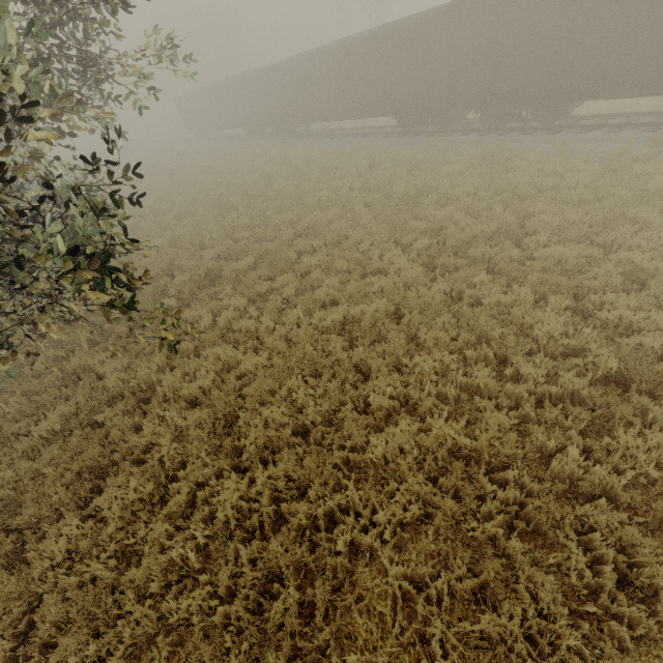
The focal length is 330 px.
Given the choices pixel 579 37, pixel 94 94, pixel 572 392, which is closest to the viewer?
pixel 572 392

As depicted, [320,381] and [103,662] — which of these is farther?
[320,381]

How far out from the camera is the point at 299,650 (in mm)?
3447

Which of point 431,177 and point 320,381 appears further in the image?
point 431,177

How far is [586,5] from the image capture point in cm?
1073

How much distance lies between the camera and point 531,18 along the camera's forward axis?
38.9ft

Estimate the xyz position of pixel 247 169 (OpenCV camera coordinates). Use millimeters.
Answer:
(-5599, -10752, 21984)

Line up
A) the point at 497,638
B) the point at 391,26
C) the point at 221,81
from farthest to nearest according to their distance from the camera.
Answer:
the point at 221,81, the point at 391,26, the point at 497,638

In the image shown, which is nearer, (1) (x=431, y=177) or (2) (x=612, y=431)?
(2) (x=612, y=431)

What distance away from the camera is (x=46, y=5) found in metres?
5.93

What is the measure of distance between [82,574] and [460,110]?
21426 millimetres

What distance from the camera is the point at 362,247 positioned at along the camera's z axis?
10.2m

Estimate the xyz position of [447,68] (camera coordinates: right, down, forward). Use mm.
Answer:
(5191, -11802, 14898)

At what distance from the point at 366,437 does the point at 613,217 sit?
8275 mm

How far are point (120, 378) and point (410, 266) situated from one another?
6.91 metres

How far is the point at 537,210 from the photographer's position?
873cm

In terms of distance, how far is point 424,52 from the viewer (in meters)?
15.3

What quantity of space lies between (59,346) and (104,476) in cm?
530

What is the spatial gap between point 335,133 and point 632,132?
1723 cm

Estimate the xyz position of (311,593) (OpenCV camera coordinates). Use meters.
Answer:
(-0.21, 2.67, 3.39)

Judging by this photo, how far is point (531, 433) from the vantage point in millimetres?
4488

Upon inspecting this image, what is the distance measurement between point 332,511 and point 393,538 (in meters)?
0.83

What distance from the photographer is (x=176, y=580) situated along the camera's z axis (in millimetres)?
4109
